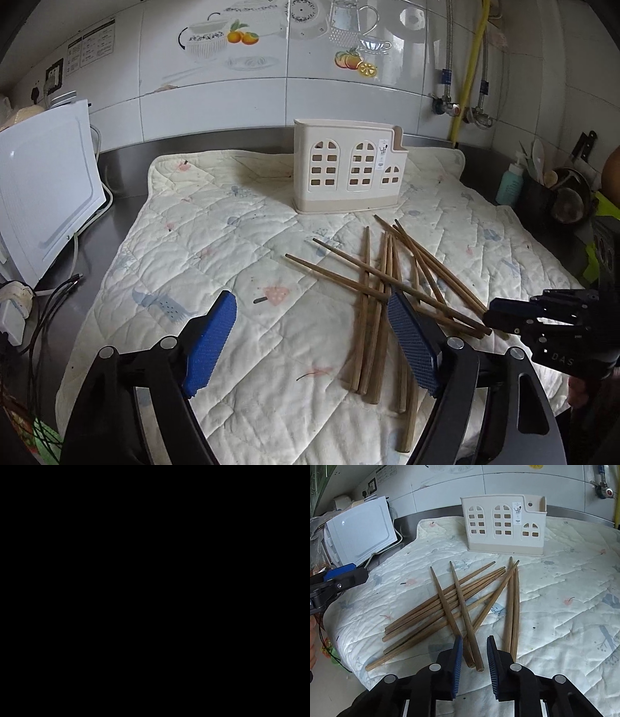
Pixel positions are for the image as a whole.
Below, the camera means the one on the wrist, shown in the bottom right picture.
Between the quilted mat at (582, 607) and point (557, 493), the greater distance from the camera belongs to point (557, 493).
Checking point (473, 630) against point (548, 660), the farther from the camera turns out to be point (473, 630).
Between point (551, 506) and point (517, 597), the one that comes first in depth is point (517, 597).
From where the picture was taken, point (345, 580) is about 5 inches away.
The range from the camera to point (513, 633) is 6 inches.
